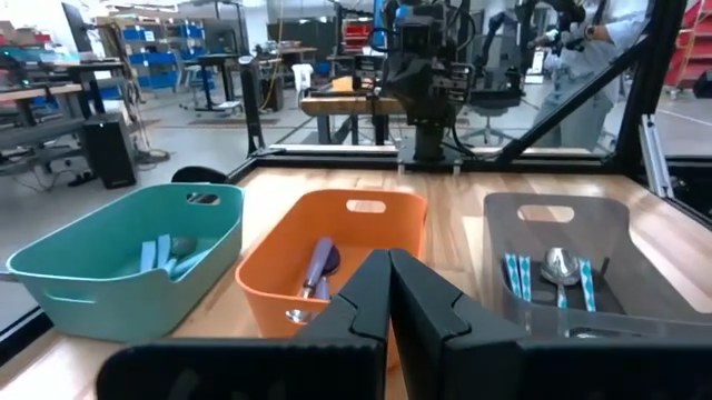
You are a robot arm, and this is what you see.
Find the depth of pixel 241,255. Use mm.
457
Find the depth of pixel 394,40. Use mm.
546
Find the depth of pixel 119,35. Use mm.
4234
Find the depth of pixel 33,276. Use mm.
284
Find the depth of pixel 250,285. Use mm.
298
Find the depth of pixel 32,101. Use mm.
3139
